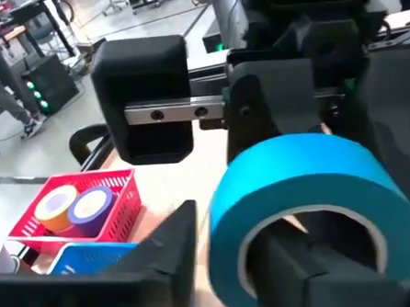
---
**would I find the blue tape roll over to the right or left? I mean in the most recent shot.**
Right.

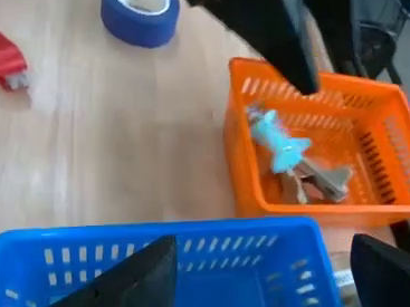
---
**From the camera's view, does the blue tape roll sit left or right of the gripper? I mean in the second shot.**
Left.

